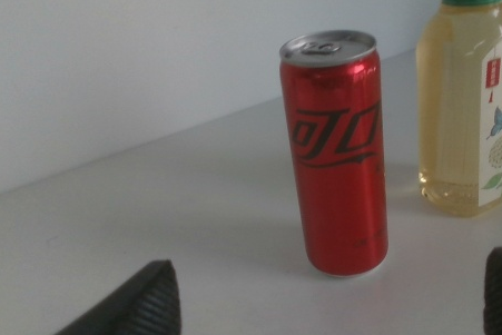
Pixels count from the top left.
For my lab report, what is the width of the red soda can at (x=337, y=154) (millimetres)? Something like 55 millimetres.
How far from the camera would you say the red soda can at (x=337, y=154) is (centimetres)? I'd say 28.2 centimetres.
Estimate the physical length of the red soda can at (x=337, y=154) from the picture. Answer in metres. Looks like 0.157 metres.
